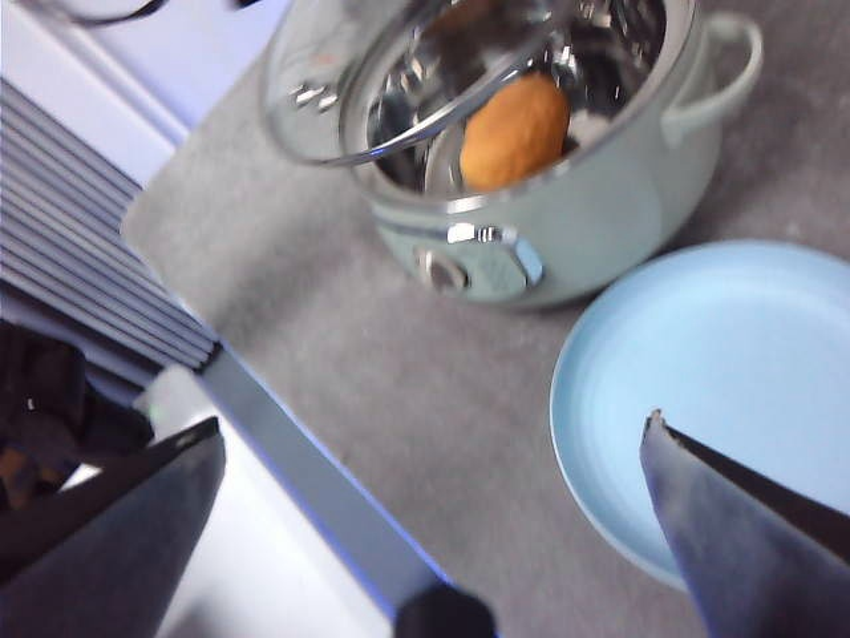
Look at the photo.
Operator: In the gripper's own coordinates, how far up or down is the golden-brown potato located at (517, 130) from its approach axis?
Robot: You'd move 4 cm up.
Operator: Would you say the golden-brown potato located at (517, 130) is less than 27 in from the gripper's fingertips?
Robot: yes
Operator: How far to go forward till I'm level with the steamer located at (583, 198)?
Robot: About 22 cm, forward only.
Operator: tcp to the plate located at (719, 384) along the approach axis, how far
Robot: Roughly 20 cm ahead of the tips.
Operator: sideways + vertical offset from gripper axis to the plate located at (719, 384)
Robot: Move the gripper 17 cm to the right and 9 cm down.
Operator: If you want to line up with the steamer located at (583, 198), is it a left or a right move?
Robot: Right, no doubt.
